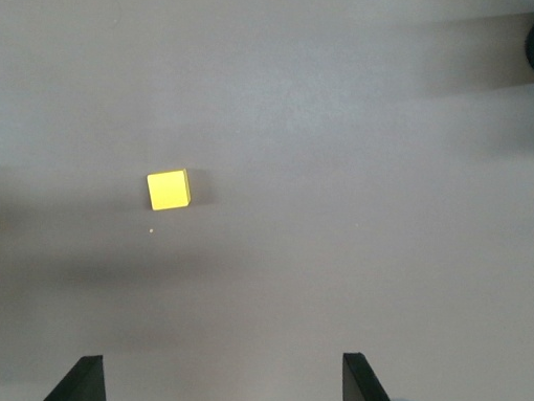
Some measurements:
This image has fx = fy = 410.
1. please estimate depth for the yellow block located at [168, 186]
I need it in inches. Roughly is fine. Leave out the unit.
22
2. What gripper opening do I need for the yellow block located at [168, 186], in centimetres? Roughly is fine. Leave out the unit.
5
